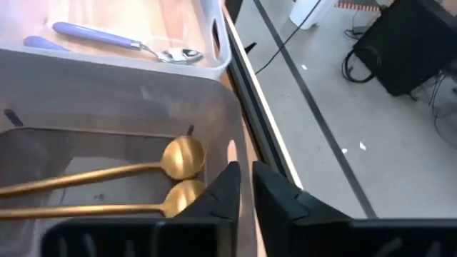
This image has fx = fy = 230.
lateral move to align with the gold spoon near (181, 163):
Left: 49 millimeters
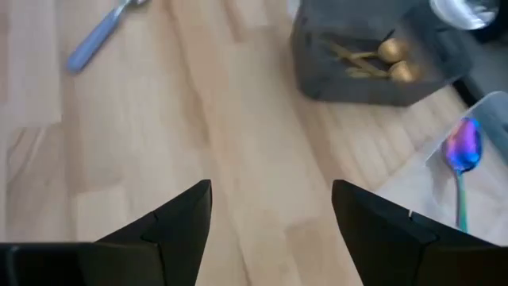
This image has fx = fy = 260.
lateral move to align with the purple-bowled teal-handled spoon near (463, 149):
Right: 240 millimeters
